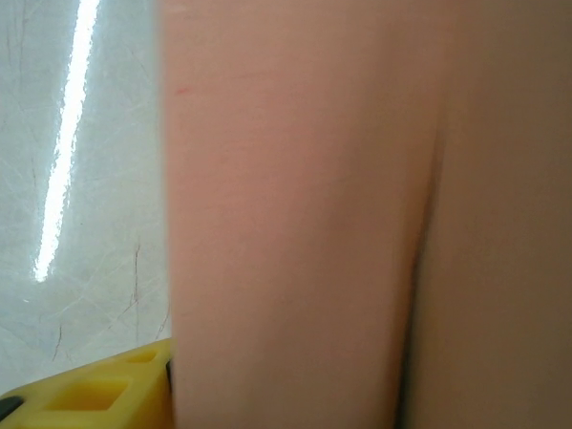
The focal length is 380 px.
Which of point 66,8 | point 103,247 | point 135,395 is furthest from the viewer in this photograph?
point 103,247

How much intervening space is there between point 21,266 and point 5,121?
59mm

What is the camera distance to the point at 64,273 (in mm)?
157

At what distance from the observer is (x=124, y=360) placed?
7.7 centimetres

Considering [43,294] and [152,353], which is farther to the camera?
[43,294]

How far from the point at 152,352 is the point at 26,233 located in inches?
4.22

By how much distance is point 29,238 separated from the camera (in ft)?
0.501

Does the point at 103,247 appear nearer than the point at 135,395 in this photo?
No

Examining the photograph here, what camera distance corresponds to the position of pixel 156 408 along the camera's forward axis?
0.067 m

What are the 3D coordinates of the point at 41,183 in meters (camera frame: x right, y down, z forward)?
(-0.098, -0.012, 0.148)

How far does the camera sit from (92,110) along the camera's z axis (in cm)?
14.4

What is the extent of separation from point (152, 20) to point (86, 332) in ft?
0.437

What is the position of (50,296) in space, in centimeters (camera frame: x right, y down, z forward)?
(-10.2, 3.5, 15.9)

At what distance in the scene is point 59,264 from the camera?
156 millimetres

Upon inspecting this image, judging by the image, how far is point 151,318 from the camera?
6.48 inches

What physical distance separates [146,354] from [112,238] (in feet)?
0.288

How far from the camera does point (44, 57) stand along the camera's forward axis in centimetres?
13.8

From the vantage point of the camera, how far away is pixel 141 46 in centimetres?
14.0

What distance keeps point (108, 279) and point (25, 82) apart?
0.083m

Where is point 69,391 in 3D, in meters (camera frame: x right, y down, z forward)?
(-0.039, 0.032, 0.066)

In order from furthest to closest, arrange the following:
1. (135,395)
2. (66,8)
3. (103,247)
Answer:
1. (103,247)
2. (66,8)
3. (135,395)
